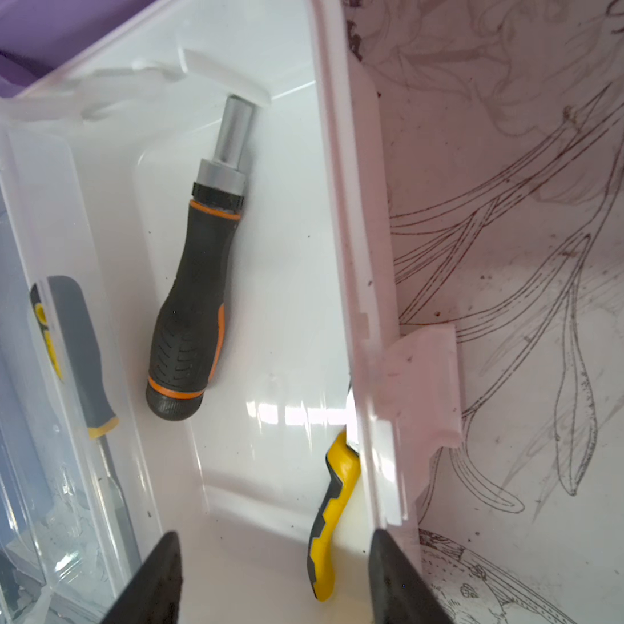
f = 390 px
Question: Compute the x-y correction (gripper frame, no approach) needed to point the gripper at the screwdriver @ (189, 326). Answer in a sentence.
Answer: Adjust 0.042 meters to the left and 0.009 meters up.

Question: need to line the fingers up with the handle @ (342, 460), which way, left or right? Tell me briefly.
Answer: Going by the photo, right.

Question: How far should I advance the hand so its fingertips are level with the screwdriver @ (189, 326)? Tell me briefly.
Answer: Approx. 0.103 meters.

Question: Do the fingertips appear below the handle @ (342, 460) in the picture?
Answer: Yes.

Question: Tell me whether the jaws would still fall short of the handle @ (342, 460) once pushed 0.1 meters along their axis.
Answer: No.

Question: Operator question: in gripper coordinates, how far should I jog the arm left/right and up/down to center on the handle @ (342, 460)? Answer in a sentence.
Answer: Aligning the claw with the handle @ (342, 460) in the gripper's own frame takes 0.030 meters to the right and 0.039 meters down.

